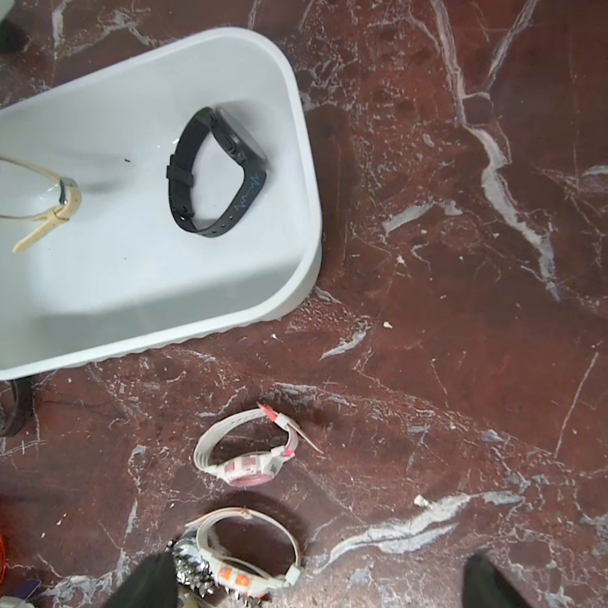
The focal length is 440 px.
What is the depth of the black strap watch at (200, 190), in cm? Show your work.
True size ≈ 7.2 cm
Edges: (177, 223), (240, 135)
Size in pixels = √((240 - 177)² + (223 - 135)²) = 108 px
Depth = focal length · true size / size in pixels = 440 · 7.2 / 108 = 29.3 cm
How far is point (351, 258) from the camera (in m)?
0.288
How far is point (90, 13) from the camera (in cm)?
36.4
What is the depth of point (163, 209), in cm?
32.0
